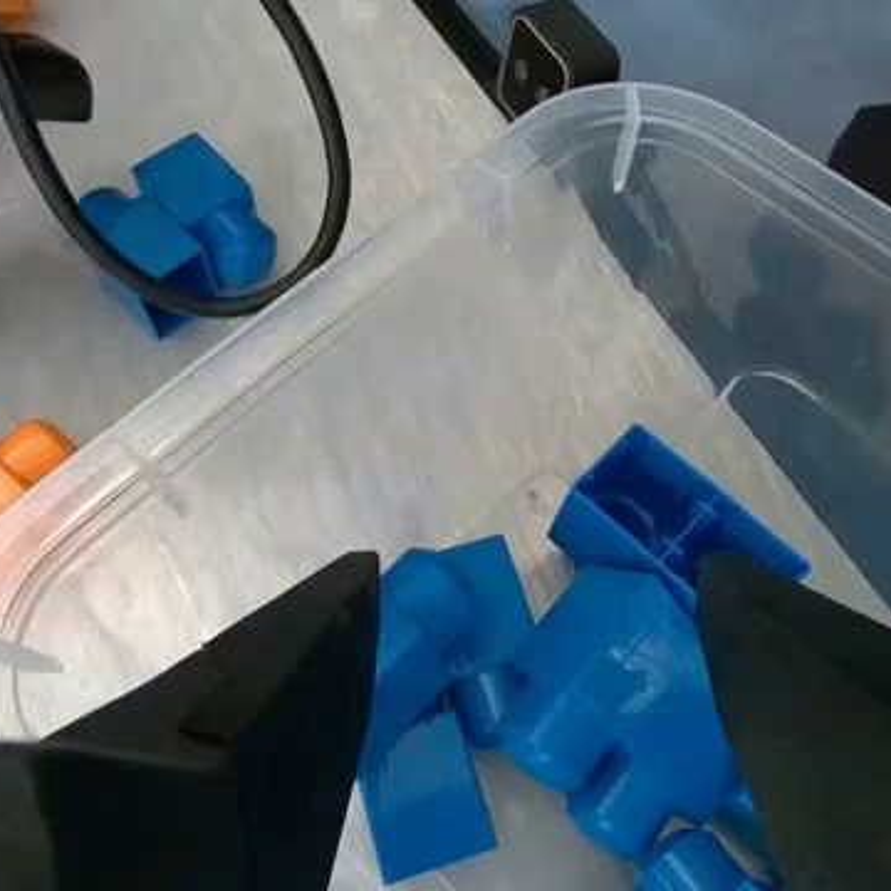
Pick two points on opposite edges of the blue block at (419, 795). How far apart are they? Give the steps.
True span ≈ 3.1 cm
Edge pixels: (367, 812), (476, 778)
Span in pixels = √((476 − 367)² + (812 − 778)²) = 114 px
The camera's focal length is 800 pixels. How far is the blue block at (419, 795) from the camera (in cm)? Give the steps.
Depth = focal length × true span ÷ span in pixels = 800 × 3.1 ÷ 114 = 21.8 cm
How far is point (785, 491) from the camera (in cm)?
30.0
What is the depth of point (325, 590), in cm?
9.1
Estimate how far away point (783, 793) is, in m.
0.082
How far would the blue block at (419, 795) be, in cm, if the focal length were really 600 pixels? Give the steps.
Depth = focal length × true span ÷ span in pixels = 600 × 3.1 ÷ 114 = 16.3 cm
